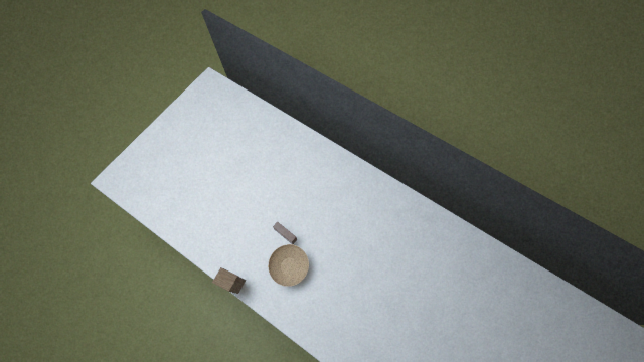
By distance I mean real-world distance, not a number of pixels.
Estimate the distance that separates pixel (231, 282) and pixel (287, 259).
191 mm
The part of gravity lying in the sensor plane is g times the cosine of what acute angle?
68°
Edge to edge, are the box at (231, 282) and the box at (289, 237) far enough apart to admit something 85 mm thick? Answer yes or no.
yes
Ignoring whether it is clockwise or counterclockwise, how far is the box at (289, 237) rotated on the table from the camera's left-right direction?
39°
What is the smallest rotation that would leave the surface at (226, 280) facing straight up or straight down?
1°
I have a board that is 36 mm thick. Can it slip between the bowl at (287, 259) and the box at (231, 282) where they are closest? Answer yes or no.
yes
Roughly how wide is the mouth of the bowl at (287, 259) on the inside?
119 mm
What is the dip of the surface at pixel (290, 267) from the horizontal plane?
1°
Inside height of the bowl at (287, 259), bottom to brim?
37 mm
